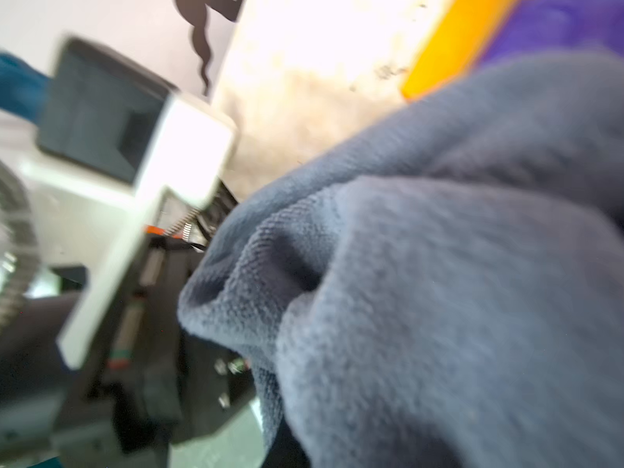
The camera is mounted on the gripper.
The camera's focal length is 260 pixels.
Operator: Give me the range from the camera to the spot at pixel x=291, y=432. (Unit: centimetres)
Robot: 6.9 cm
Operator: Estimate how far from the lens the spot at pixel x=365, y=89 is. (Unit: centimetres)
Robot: 21.9 cm
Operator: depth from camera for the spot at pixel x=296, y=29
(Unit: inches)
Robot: 11.5 in
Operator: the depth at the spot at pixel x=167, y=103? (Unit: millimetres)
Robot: 74 mm
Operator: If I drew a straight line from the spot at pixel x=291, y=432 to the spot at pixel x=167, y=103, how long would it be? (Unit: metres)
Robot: 0.088 m
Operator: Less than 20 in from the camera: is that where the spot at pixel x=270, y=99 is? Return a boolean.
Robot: true
